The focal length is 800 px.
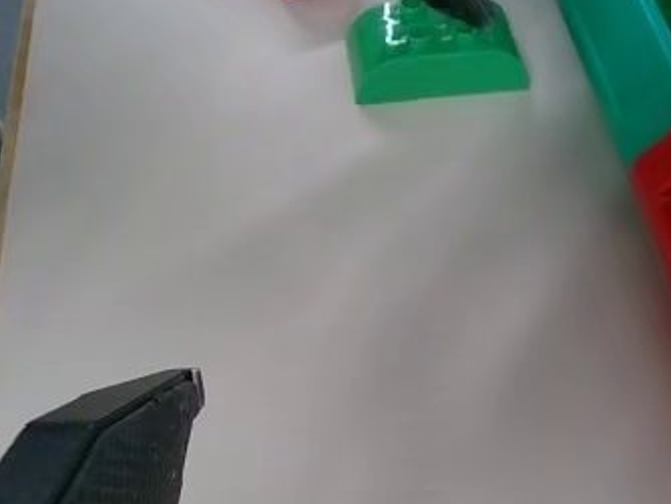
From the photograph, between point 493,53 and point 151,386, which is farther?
point 493,53

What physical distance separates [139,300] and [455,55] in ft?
0.435

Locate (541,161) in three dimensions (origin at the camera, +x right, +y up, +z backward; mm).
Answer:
(71, 31, -270)

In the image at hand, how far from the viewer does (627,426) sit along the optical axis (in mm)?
208

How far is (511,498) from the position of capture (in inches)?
7.89

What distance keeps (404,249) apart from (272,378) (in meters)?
0.059

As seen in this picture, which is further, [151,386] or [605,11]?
[605,11]

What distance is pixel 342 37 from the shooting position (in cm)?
31.6

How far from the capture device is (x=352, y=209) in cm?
26.4

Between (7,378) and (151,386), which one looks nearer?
(151,386)

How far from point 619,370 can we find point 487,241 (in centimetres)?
5.9

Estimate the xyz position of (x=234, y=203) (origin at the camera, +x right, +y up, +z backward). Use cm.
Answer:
(-3.3, 1.5, -27.0)

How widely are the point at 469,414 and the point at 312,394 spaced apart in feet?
0.146

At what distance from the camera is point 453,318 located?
0.773 feet

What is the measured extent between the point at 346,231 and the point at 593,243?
3.11 inches

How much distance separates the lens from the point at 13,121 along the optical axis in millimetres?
299

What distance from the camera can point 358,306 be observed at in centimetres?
24.2

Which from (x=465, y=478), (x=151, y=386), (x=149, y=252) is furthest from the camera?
(x=149, y=252)

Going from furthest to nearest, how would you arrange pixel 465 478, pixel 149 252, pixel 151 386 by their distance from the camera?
pixel 149 252, pixel 465 478, pixel 151 386

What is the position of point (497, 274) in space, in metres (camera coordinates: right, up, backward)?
(0.050, -0.007, -0.243)

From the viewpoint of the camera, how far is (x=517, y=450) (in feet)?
0.683

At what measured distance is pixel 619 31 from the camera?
0.256 m
